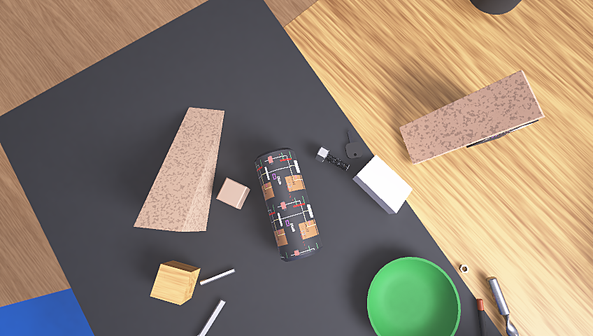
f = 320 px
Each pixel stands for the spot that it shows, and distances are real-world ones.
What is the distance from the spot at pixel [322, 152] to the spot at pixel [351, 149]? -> 44 millimetres
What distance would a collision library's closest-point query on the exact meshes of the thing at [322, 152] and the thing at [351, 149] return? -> 10 millimetres
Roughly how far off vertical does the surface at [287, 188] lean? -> 79 deg
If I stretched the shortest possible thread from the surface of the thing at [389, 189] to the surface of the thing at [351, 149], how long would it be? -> 13 millimetres
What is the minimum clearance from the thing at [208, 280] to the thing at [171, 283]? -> 5 millimetres
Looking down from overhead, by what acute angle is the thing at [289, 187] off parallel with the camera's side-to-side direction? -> 74 deg
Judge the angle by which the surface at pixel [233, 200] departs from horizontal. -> 1 deg
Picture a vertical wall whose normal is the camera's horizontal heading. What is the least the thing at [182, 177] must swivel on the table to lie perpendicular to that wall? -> 7 deg
